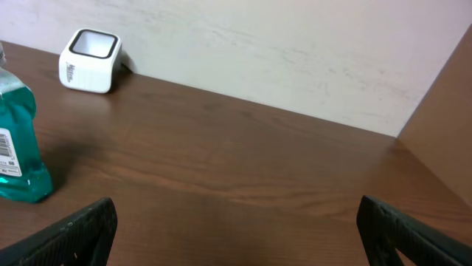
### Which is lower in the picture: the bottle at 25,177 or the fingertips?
The fingertips.

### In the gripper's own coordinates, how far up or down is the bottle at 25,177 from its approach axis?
Down by 6.1 cm.

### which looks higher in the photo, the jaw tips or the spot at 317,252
The jaw tips.

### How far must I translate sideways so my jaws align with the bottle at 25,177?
Left by 19.7 cm.

